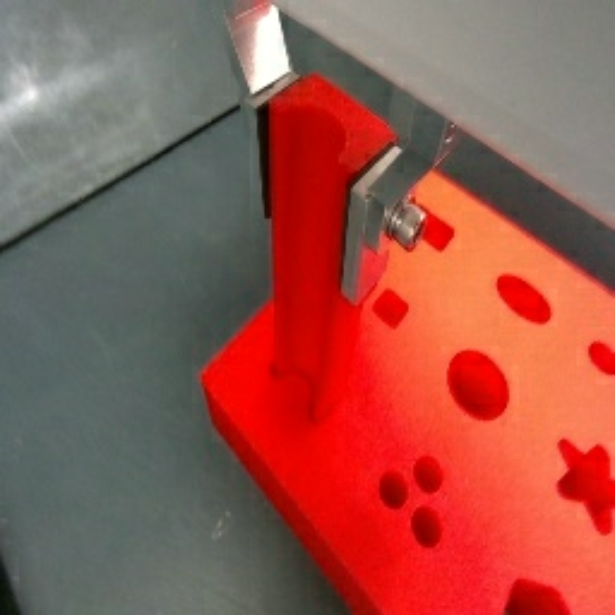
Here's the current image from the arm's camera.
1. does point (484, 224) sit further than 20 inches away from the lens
no
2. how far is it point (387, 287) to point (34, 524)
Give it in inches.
about 9.8 inches
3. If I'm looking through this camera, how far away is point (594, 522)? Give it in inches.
about 7.5 inches
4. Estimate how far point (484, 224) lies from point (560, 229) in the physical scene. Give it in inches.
about 3.5 inches
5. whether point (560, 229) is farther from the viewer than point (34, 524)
yes
